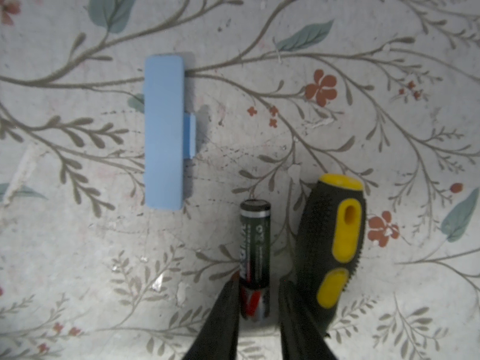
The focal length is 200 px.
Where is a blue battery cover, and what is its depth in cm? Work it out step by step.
Position in the image: (164, 131)
Edges: (144, 133), (196, 132)
Span in pixels = √((196 - 144)² + (133 - 132)²) = 52 px
Physical span ≈ 2.2 cm
Distance from the camera = focal length · physical span / span in pixels = 200 · 2.2 / 52 = 8.5 cm
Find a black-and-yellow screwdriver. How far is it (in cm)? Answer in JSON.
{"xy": [334, 249], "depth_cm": 7.8}
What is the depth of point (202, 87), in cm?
8.8
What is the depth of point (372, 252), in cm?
11.1
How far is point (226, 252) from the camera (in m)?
0.097
